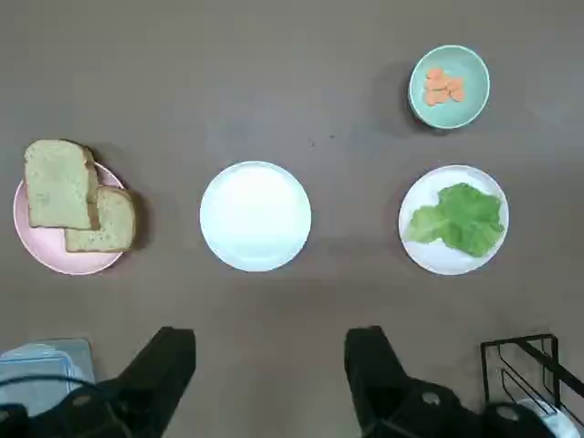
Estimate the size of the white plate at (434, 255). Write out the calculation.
Physical size ~ 18.4 cm
Edge pixels: (453, 165), (453, 274)
Size in pixels = 274 - 165 = 109 px
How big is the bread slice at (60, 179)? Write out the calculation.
Physical size ~ 13.9 cm
Edge pixels: (60, 139), (62, 227)
Size in pixels = sqrt((62 - 60)**2 + (227 - 139)**2) = 88 px
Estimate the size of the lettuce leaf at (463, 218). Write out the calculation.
Physical size ~ 14.6 cm
Edge pixels: (421, 208), (504, 228)
Size in pixels = sqrt((504 - 421)**2 + (228 - 208)**2) = 85 px
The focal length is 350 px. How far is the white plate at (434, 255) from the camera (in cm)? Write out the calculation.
Distance = focal length * physical size / size in pixels = 350 * 18.4 / 109 = 59.1 cm
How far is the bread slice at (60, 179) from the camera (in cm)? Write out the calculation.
Distance = focal length * physical size / size in pixels = 350 * 13.9 / 88 = 55.3 cm
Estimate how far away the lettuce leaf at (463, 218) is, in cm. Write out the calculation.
Distance = focal length * physical size / size in pixels = 350 * 14.6 / 85 = 60.1 cm
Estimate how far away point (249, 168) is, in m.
0.581
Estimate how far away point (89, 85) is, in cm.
57.7
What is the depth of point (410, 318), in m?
0.629
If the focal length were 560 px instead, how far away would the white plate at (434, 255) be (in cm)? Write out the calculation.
Distance = focal length * physical size / size in pixels = 560 * 18.4 / 109 = 94.5 cm
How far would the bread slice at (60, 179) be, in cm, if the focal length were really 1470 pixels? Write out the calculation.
Distance = focal length * physical size / size in pixels = 1470 * 13.9 / 88 = 232.2 cm
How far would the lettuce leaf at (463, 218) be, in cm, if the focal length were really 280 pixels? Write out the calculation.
Distance = focal length * physical size / size in pixels = 280 * 14.6 / 85 = 48.1 cm
